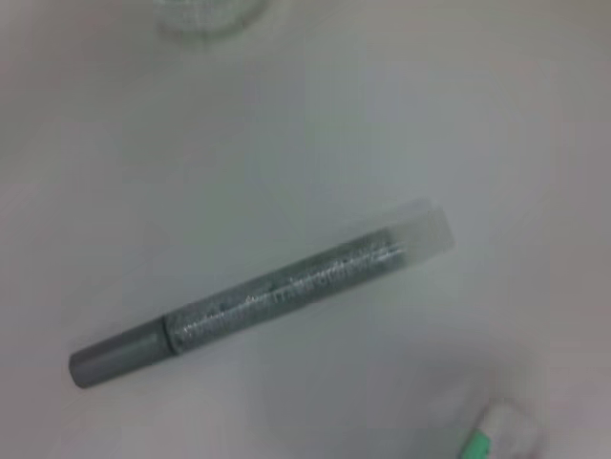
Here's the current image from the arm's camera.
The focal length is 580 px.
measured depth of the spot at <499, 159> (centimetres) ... 19.9
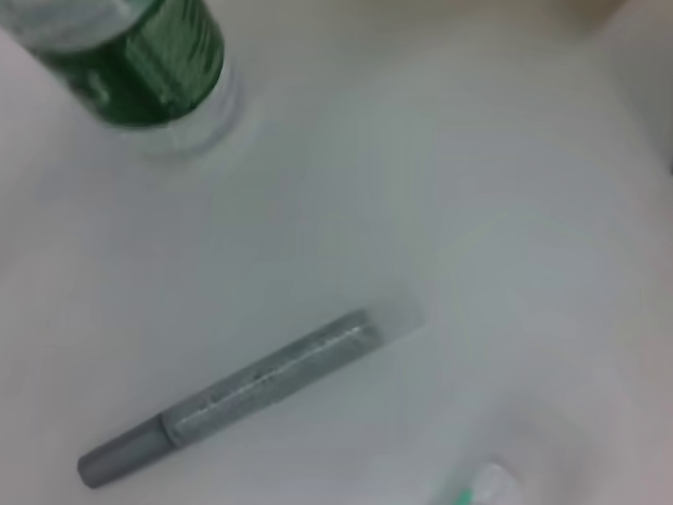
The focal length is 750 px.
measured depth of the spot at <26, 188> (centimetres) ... 30.9
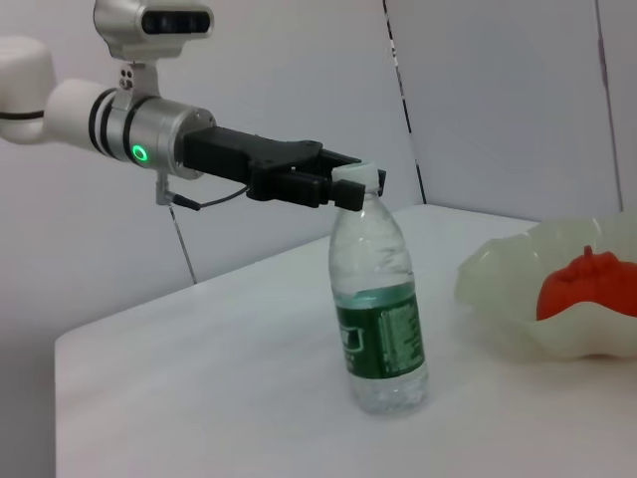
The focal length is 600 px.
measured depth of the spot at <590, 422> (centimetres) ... 37.3
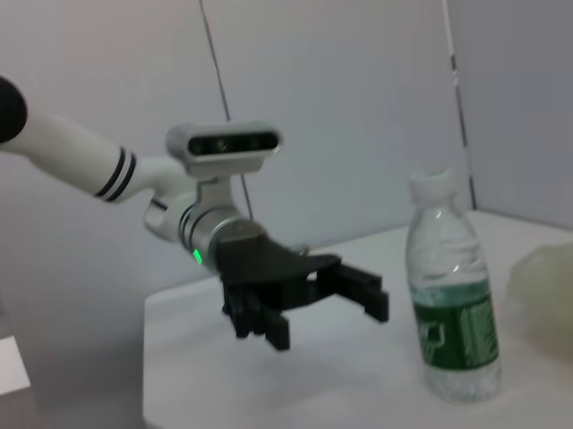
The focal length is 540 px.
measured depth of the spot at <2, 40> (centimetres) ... 76.8
